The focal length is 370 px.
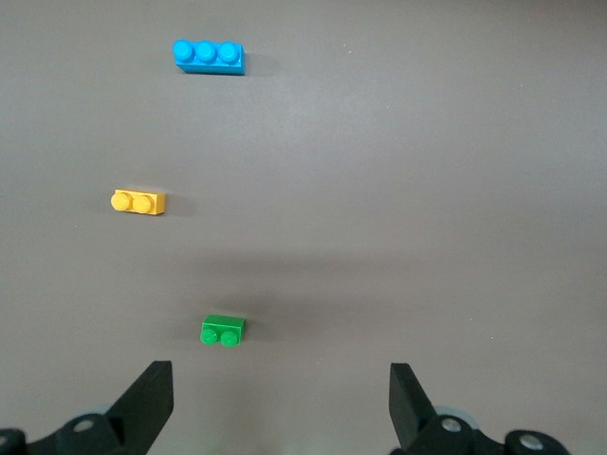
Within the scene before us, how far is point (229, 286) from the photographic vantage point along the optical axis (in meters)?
0.617

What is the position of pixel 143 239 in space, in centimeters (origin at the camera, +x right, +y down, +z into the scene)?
(-26.6, 1.3, 60.0)

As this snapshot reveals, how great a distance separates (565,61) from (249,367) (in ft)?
2.357

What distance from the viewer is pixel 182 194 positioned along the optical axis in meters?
0.590

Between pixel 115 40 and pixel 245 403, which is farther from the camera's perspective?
pixel 245 403

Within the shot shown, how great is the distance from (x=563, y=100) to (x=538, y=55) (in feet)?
0.270

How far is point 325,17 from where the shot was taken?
0.553m

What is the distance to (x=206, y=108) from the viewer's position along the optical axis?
570 mm

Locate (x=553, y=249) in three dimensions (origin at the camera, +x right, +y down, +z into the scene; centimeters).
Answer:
(42.1, 3.1, 62.1)

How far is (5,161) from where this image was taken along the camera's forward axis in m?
0.573

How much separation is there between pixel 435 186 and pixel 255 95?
0.322 meters

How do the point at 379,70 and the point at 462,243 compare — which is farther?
the point at 462,243

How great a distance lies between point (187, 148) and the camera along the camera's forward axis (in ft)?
1.899

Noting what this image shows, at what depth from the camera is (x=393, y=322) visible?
2.081 ft

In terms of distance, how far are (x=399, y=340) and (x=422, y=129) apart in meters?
0.359

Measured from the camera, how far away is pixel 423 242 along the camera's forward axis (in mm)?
613

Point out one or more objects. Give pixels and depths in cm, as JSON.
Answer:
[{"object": "yellow block", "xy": [138, 201], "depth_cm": 54.2}, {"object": "green brick", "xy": [223, 330], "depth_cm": 58.8}, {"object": "blue brick", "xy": [210, 56], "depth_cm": 51.3}, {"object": "brown tabletop", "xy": [427, 190], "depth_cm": 60.0}]
